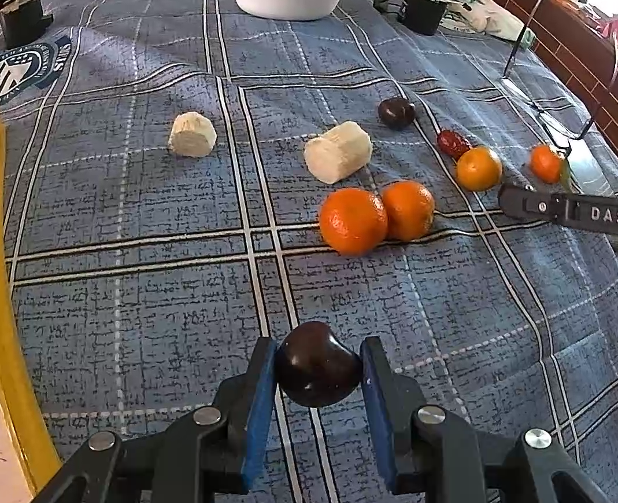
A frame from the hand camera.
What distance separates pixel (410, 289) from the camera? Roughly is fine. 0.19 meters
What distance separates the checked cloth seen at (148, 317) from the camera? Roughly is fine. 0.16 meters
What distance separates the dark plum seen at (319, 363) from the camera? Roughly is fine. 0.11 meters
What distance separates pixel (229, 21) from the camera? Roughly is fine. 0.31 meters
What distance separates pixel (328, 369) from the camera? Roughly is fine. 0.11 meters
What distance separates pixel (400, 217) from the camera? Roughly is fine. 0.19 meters
